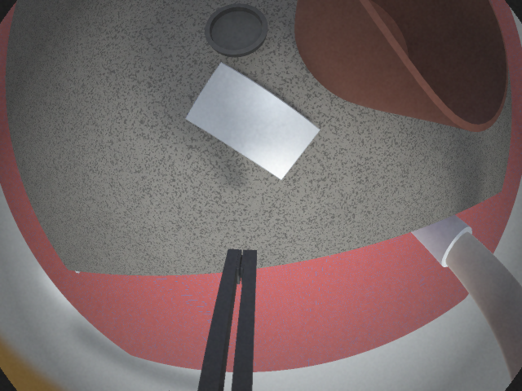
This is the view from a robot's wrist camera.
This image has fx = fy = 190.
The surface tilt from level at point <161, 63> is 0 deg.
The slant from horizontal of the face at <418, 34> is 84 deg.
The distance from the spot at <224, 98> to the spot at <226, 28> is 0.07 m.
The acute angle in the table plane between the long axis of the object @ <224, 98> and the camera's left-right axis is 35 deg.
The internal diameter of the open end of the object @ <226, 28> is 0.04 m.
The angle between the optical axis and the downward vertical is 25 deg.
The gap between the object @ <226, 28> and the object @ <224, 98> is 0.01 m.
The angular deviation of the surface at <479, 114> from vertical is 0 deg.
